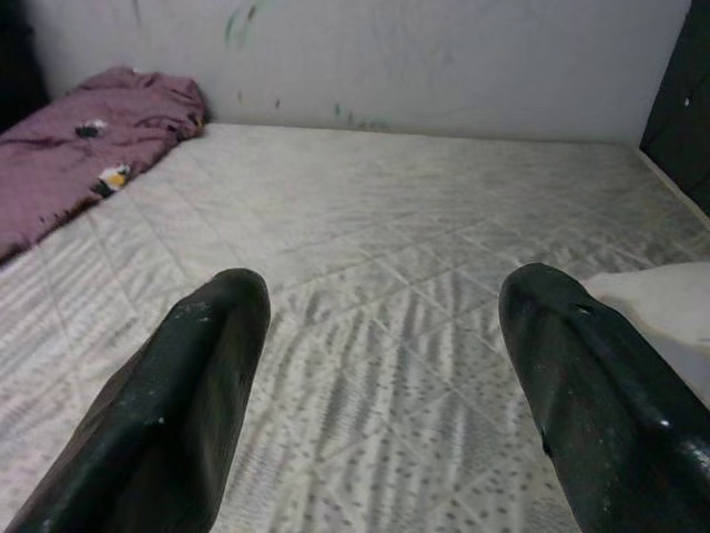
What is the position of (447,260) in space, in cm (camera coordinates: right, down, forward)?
(15.4, -0.9, 77.8)

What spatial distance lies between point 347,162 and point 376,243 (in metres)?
0.378

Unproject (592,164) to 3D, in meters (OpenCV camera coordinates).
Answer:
(0.574, -0.246, 1.100)

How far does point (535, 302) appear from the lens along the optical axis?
8.7cm

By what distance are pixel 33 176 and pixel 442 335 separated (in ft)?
3.237

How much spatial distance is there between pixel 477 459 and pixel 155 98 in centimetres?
126.7

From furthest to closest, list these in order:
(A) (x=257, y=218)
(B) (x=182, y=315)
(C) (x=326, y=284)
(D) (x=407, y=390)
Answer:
(A) (x=257, y=218)
(C) (x=326, y=284)
(D) (x=407, y=390)
(B) (x=182, y=315)

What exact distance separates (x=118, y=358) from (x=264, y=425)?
0.237m

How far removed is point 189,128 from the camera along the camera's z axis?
1252 mm

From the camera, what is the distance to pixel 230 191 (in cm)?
100.0

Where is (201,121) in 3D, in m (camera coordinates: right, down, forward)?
(-0.456, -0.420, 1.318)

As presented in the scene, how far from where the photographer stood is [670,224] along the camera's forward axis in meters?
0.872

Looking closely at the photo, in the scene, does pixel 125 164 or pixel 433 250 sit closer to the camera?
pixel 433 250

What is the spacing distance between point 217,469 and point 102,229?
0.934 metres

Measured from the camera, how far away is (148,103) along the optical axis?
1.264 m

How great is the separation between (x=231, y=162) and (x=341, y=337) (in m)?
0.684

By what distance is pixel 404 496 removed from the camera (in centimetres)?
44.4

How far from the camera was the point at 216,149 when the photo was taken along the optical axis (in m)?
1.210

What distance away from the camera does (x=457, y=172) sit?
3.521 ft

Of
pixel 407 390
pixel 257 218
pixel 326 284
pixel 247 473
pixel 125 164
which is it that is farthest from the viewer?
pixel 125 164

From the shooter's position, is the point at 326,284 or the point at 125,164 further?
the point at 125,164

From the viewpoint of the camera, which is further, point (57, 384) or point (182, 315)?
point (57, 384)

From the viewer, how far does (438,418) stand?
51.8cm
